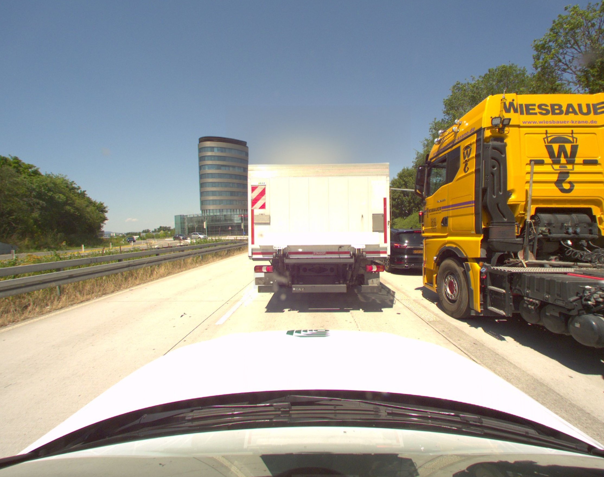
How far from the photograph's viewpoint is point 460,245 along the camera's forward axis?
4378 millimetres

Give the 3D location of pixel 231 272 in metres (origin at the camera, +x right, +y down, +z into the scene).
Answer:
(-2.70, 1.28, 10.06)

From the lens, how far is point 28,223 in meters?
27.5

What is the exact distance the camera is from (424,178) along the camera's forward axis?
585 centimetres

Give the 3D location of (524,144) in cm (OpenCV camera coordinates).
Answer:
(339, -142, 395)

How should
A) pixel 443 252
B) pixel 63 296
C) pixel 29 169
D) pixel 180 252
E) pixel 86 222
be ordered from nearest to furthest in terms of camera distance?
1. pixel 443 252
2. pixel 63 296
3. pixel 180 252
4. pixel 29 169
5. pixel 86 222

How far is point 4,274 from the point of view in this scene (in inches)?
203

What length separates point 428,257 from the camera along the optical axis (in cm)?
555

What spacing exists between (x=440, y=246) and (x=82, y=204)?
43912mm

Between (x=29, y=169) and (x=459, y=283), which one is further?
(x=29, y=169)

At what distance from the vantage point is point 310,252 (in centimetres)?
476

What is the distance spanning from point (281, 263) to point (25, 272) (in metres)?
5.43

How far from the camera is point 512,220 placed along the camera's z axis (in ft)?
13.3

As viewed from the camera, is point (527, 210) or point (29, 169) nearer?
point (527, 210)

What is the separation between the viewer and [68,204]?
34.1 metres

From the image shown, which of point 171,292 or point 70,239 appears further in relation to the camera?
point 70,239

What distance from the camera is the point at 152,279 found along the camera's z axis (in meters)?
8.77

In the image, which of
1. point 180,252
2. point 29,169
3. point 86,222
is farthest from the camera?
point 86,222

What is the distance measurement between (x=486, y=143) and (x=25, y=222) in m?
38.8

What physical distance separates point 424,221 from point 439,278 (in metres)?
1.40

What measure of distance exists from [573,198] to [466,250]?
1679 mm

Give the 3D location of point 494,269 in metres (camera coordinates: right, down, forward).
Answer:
(2.66, 0.42, 3.64)

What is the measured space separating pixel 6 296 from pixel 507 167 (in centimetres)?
896
